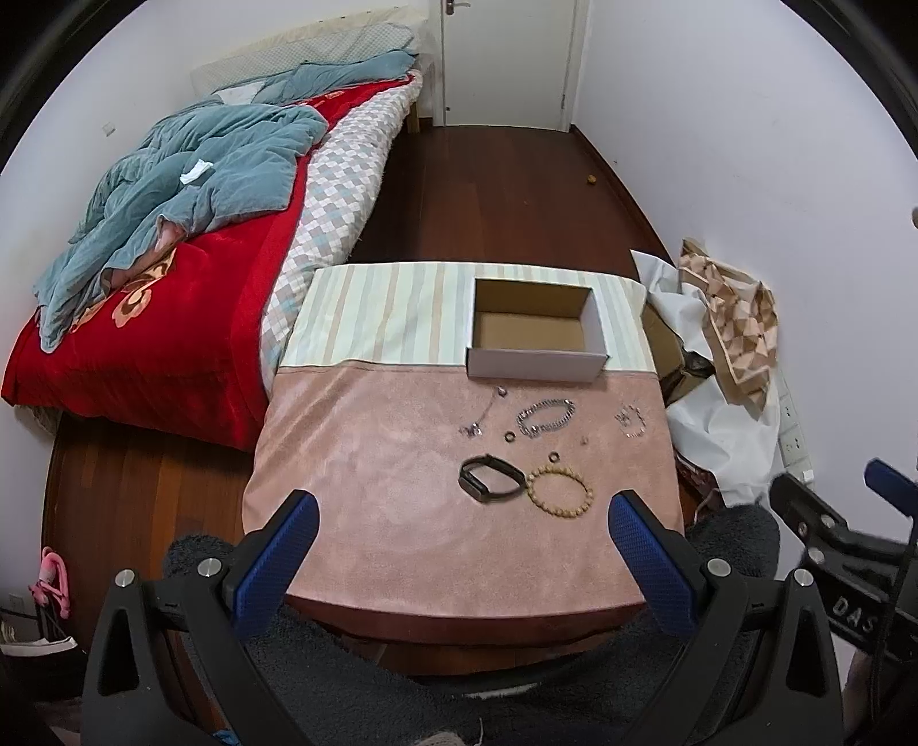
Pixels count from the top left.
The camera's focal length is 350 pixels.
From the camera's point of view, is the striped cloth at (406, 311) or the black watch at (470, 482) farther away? striped cloth
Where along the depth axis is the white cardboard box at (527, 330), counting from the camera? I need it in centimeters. 50.2
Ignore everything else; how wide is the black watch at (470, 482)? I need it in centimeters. 5.3
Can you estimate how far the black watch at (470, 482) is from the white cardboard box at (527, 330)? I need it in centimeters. 23.7
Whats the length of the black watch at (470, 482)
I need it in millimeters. 75
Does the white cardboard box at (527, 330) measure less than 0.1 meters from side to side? nope
